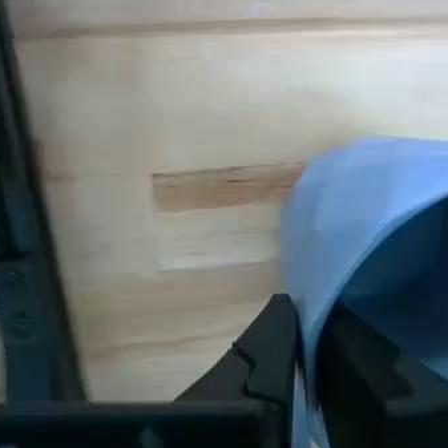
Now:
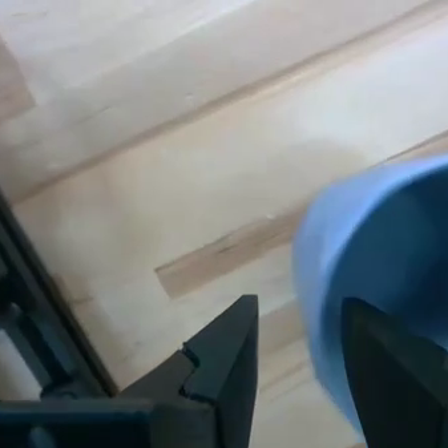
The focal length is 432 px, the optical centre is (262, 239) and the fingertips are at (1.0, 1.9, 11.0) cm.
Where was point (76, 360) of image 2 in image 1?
[33, 239]
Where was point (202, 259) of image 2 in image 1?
[205, 183]
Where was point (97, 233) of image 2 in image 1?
[102, 109]
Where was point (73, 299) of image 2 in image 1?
[49, 173]
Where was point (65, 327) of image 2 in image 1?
[33, 200]
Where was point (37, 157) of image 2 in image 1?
out of view
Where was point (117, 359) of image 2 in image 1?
[76, 254]
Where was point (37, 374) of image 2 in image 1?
out of view
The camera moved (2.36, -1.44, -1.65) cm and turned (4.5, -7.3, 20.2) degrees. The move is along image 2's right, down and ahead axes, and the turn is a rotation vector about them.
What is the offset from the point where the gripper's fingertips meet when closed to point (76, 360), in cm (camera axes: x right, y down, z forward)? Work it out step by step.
In image 1: (33, 239)
Lens distortion: small
Corrected for the turn = (33, 239) rotated by (-4.5, 7.3, -20.2) degrees = (115, 338)
Shift in x = 115 − 76 = 39 px
Pixels from centre = 115 − 262 = -147 px
Depth = (focal length × move right − pixels from centre × move ahead) ÷ shift = (432 × 2.36 − (-147) × (-1.65)) ÷ 39 = (1019.52 − 242.55) ÷ 39 = 776.97 ÷ 39 = 19.9 cm
Right of the camera = (x − centre x) × depth ÷ focal length = (76 − 262) × 19.9 ÷ 432 = -8.6 cm
Down from the camera = (y − centre y) × depth ÷ focal length = (360 − 239) × 19.9 ÷ 432 = 5.6 cm
From the fingertips = (right, down, depth) − fingertips = (-8.6, 5.6, 19.9) − (1.0, 1.9, 11.0) = (-9.6, 3.7, 8.9) cm
Would the fingertips close on that exact spot? no
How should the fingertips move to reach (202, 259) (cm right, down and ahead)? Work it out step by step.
In image 1: (205, 183)
Lens distortion: small
Corrected for the turn = (205, 183) rotated by (-4.5, 7.3, -20.2) degrees = (250, 230)
Shift in x = 250 − 202 = 48 px
Pixels from centre = 250 − 262 = -12 px
Depth = (focal length × move right − pixels from centre × move ahead) ÷ shift = (432 × 2.36 − (-12) × (-1.65)) ÷ 48 = (1019.52 − 19.8) ÷ 48 = 999.72 ÷ 48 = 20.8 cm
Right of the camera = (x − centre x) × depth ÷ focal length = (202 − 262) × 20.8 ÷ 432 = -2.9 cm
Down from the camera = (y − centre y) × depth ÷ focal length = (259 − 239) × 20.8 ÷ 432 = 1.0 cm
From the fingertips = (right, down, depth) − fingertips = (-2.9, 1.0, 20.8) − (1.0, 1.9, 11.0) = (-3.9, -0.9, 9.8) cm
Would the fingertips close on that exact spot? no
